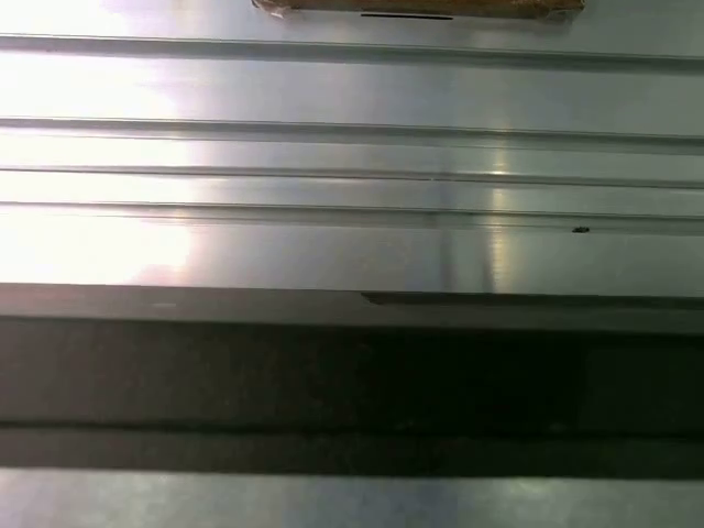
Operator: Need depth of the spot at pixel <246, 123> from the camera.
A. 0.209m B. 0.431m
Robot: A
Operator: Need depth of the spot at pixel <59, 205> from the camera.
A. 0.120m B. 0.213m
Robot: B
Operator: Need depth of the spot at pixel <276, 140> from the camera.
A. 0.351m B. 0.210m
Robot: B
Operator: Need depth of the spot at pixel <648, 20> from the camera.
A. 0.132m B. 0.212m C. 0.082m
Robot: B
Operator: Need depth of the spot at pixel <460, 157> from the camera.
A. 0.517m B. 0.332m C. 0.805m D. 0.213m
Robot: D
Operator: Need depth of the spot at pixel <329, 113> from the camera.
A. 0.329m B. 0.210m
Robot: B
